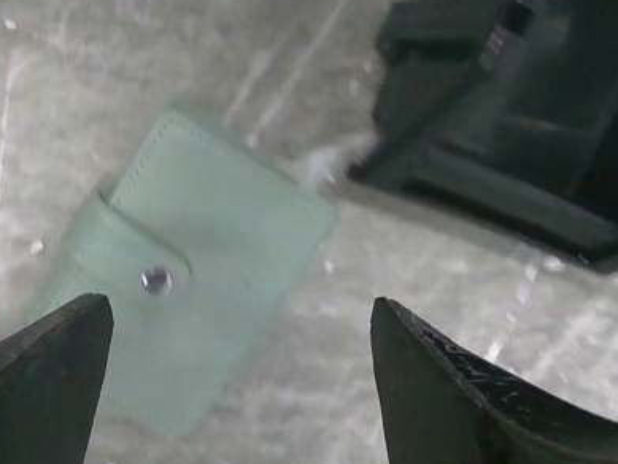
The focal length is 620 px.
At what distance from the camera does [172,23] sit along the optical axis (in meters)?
0.209

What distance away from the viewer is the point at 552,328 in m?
0.295

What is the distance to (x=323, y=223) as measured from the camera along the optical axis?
24.6 cm

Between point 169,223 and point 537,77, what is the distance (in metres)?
0.154

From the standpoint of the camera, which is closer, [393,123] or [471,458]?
[471,458]

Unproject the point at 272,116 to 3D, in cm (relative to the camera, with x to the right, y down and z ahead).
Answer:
(-1.4, -4.2, 22.8)

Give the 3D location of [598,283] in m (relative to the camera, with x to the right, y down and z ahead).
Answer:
(0.133, 0.024, 0.295)

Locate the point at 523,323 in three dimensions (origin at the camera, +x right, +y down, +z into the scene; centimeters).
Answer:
(9.7, 4.2, 28.9)

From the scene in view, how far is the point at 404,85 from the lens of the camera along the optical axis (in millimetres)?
208

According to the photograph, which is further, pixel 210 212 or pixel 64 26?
pixel 210 212

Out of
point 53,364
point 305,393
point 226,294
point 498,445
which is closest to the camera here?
point 498,445

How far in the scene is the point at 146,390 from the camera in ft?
0.802

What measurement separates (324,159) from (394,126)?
0.046 metres

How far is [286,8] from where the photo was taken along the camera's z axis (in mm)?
219

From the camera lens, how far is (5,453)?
0.091 m

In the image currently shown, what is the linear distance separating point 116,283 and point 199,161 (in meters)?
0.055

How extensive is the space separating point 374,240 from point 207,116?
0.275 feet

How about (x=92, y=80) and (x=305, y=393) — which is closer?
(x=92, y=80)

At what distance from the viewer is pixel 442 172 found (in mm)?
207

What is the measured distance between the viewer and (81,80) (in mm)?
205

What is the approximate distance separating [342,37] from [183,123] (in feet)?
0.215

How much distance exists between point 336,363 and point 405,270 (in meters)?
0.049

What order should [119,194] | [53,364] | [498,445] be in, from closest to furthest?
[498,445] → [53,364] → [119,194]
